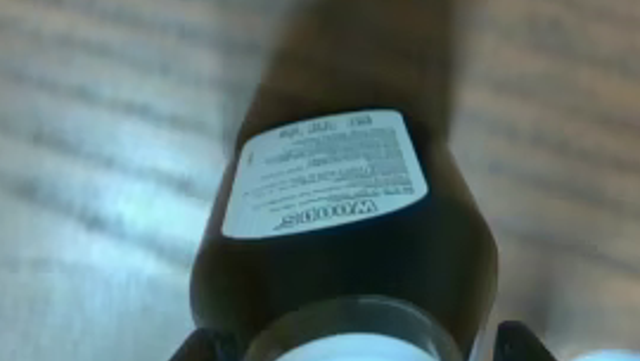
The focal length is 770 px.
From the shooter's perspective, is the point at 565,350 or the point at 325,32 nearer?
the point at 325,32

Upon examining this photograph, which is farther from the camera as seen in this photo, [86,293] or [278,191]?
[86,293]

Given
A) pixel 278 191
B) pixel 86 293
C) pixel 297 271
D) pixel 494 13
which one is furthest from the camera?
pixel 86 293

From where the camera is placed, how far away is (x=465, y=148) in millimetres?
184

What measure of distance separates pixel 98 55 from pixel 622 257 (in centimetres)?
13.8

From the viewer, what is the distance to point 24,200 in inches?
7.36

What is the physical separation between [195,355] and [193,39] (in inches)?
3.97

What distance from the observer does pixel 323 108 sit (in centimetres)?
17.9

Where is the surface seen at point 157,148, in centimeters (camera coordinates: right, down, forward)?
(-3.8, -0.8, 18.3)

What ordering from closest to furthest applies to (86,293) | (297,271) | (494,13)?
(297,271) → (494,13) → (86,293)

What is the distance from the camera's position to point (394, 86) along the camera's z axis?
178mm

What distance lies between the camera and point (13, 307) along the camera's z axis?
19.8 centimetres

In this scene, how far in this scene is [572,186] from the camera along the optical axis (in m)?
0.189

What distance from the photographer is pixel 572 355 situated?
207mm

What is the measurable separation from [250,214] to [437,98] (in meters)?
0.069

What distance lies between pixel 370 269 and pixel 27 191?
109mm

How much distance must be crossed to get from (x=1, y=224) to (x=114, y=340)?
0.041 meters

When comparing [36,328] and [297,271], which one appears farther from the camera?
[36,328]

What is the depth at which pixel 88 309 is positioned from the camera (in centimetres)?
19.8

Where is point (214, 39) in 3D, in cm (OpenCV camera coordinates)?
(-2.4, -3.2, 17.3)

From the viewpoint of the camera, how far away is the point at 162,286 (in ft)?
0.644

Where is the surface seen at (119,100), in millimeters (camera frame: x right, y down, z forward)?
(-46, -19, 178)

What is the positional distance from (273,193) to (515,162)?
7.8 cm
